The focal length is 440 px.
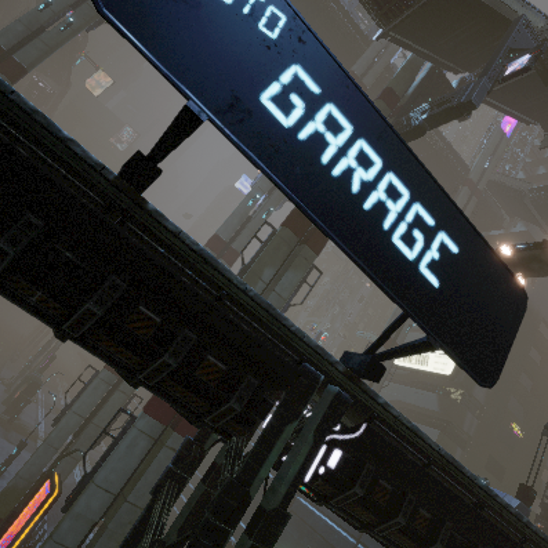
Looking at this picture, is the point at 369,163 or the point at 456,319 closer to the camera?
the point at 369,163

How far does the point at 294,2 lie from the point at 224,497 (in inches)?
1600

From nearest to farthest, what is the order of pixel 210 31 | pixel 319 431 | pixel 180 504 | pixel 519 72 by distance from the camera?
pixel 210 31
pixel 319 431
pixel 519 72
pixel 180 504

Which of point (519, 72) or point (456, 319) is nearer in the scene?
point (456, 319)

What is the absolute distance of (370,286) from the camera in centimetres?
6755

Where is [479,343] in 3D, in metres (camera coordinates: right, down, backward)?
(3.37, 1.12, -6.89)

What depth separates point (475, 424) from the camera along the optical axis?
37891mm

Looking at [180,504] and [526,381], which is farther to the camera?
[526,381]

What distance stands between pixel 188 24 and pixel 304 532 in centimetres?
2635

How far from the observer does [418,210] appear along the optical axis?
21.1 ft

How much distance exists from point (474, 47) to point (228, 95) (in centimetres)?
2172

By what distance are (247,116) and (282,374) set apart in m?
4.43

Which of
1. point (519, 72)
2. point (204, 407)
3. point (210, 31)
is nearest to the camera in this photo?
point (210, 31)

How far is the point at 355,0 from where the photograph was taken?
36.8m

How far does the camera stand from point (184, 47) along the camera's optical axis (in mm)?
4957

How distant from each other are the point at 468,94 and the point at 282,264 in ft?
34.6

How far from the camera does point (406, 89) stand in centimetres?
2277

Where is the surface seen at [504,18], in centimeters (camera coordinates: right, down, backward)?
(1081, -1198, -1879)

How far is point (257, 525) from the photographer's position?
26.8ft

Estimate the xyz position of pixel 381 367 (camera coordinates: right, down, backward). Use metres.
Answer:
(1.79, 1.51, -7.12)

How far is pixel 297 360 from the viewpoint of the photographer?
7961 millimetres

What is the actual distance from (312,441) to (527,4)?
22.9 meters

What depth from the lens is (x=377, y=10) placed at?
18.9m
